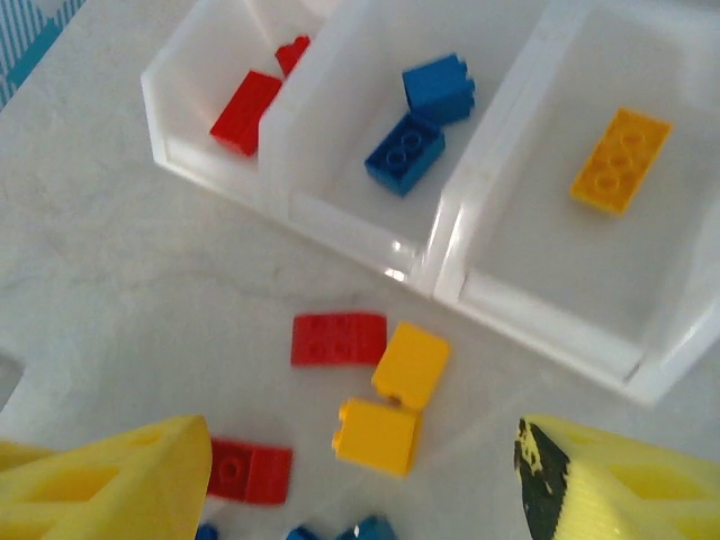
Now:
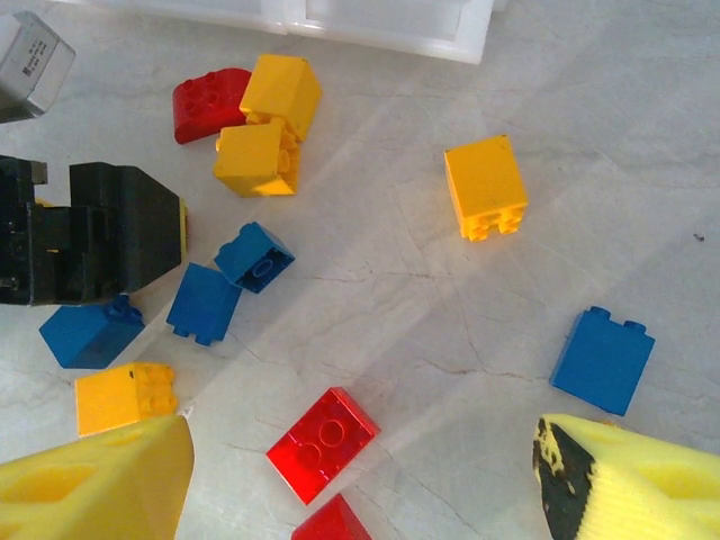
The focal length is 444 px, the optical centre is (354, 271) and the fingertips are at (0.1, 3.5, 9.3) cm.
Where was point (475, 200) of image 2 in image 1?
out of view
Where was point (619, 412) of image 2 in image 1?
out of view
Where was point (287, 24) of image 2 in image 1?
[434, 295]
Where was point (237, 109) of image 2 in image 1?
[369, 376]
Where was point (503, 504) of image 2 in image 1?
out of view
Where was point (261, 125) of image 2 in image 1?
[394, 410]
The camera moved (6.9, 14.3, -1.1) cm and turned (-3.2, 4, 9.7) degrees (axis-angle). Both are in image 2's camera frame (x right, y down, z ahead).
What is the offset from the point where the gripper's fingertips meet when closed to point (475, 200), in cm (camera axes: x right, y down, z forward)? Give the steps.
Same point in image 1: out of view, so can't triangulate
Depth by eye ≈ 21.5 cm
Right of the camera = (x - centre x) × depth / focal length = (475 - 354) × 21.5 / 444 = 5.9 cm
Down from the camera = (y - centre y) × depth / focal length = (200 - 271) × 21.5 / 444 = -3.4 cm
Offset = (right, down, depth) - fingertips = (5.9, -3.4, 21.5) - (0.1, 3.5, 9.3) = (5.8, -6.9, 12.2) cm
Would the fingertips close on that exact spot? no
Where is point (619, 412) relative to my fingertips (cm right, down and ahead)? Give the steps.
Same point in image 1: out of view, so can't triangulate
Depth by eye ≈ 19.4 cm
Right of the camera = (x - centre x) × depth / focal length = (619 - 354) × 19.4 / 444 = 11.6 cm
Down from the camera = (y - centre y) × depth / focal length = (412 - 271) × 19.4 / 444 = 6.2 cm
Offset = (right, down, depth) - fingertips = (11.6, 6.2, 19.4) - (0.1, 3.5, 9.3) = (11.5, 2.7, 10.1) cm
Would the fingertips close on that exact spot? no
